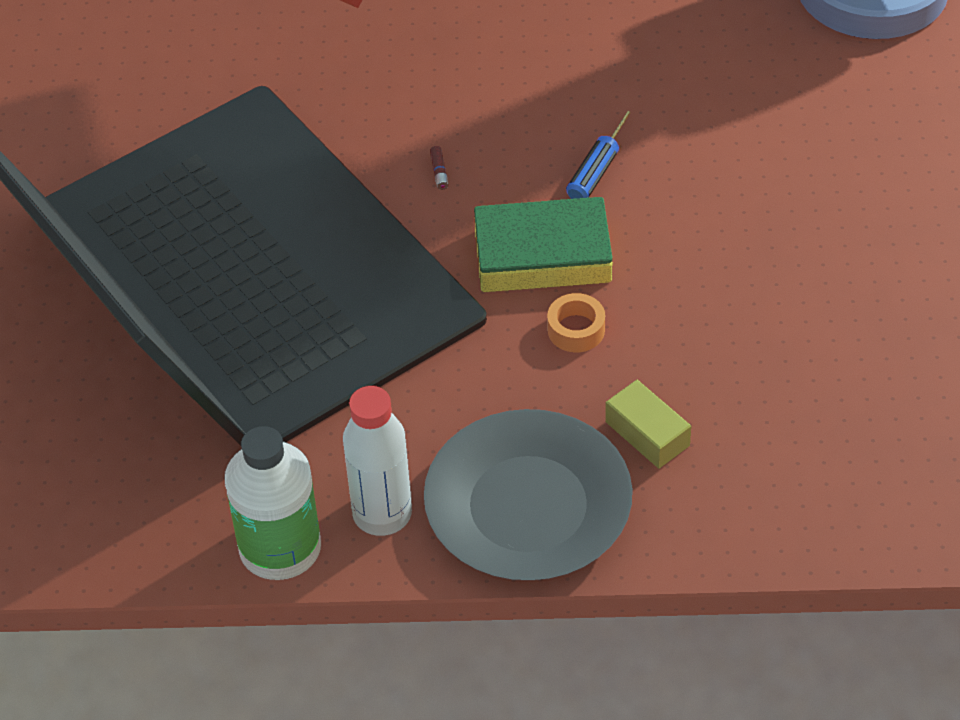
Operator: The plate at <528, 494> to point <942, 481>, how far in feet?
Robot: approx 1.1 feet
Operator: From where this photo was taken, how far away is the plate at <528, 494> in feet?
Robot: The depth is 5.9 feet.
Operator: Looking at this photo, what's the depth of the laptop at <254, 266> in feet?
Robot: Somewhere near 6.3 feet.
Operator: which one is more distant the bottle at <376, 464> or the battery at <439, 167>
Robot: The battery, I'd say.
